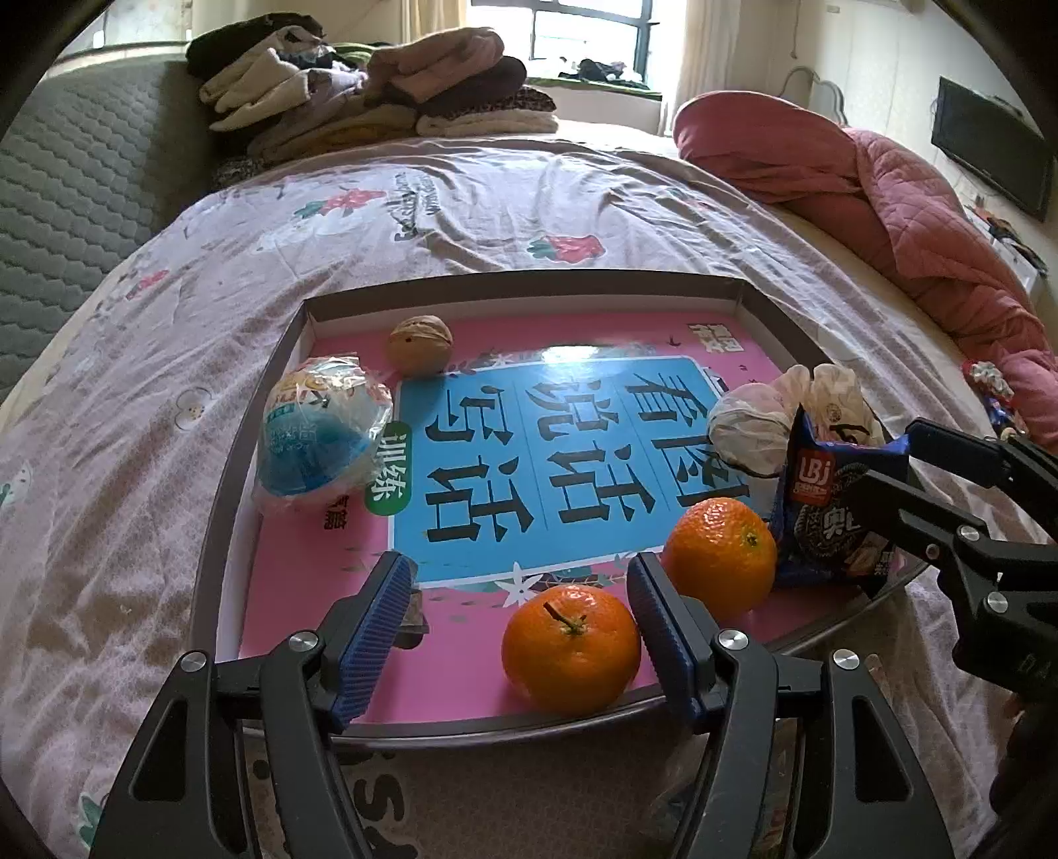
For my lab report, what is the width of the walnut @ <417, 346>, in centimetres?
3.5 centimetres

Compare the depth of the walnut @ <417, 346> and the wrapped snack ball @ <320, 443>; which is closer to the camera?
the wrapped snack ball

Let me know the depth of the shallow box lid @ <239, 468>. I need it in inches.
5.4 inches

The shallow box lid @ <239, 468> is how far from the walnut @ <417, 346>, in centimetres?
10.2 centimetres

